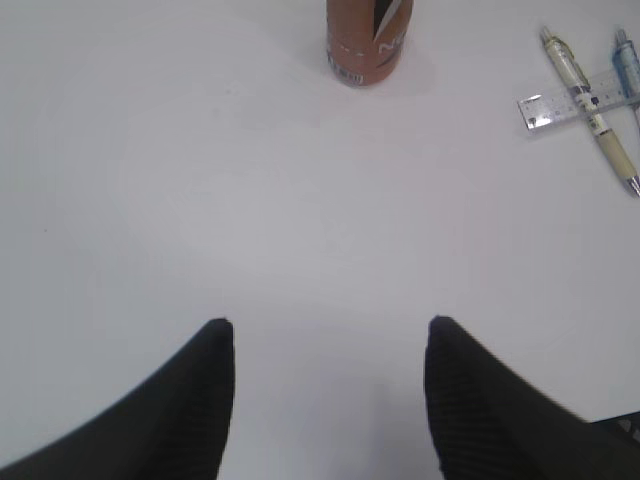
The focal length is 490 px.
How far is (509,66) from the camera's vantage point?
38.8 cm

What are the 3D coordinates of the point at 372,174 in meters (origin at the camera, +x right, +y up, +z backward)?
(0.040, 0.038, -0.378)

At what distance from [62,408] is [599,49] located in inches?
19.19

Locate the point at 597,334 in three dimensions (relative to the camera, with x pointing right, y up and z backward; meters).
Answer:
(0.199, -0.080, -0.358)

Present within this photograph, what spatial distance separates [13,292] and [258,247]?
18.6 cm

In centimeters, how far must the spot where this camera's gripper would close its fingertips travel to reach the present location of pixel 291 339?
24.8

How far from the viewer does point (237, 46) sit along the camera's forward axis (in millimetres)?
396

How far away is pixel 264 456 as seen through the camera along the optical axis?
0.35 metres

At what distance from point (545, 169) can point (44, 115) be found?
39.1 cm

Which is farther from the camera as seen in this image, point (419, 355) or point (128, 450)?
point (419, 355)

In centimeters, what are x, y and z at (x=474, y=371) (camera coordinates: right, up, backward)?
(2.8, -2.7, -9.1)

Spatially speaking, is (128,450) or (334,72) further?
(334,72)

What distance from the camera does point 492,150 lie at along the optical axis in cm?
37.8

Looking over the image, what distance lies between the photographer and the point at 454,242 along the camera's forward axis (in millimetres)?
369

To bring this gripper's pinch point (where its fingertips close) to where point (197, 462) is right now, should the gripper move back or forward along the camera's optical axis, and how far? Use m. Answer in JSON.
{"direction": "back", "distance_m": 0.029}

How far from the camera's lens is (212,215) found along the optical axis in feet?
1.24

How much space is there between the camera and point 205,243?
37.3 centimetres

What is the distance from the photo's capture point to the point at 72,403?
0.36m

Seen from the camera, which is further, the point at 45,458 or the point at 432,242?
the point at 432,242

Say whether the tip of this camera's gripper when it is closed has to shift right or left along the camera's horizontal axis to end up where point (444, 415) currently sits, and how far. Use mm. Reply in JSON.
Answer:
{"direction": "right", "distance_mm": 24}

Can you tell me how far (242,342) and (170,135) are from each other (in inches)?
6.67

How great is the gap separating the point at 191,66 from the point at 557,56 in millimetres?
285

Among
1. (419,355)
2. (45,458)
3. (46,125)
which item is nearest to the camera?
(45,458)

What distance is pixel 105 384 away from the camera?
1.183 ft

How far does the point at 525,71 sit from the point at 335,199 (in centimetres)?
18.0

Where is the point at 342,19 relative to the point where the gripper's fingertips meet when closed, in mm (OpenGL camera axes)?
(11, 158, -186)

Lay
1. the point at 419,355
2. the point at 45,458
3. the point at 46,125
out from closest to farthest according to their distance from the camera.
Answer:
the point at 45,458
the point at 419,355
the point at 46,125
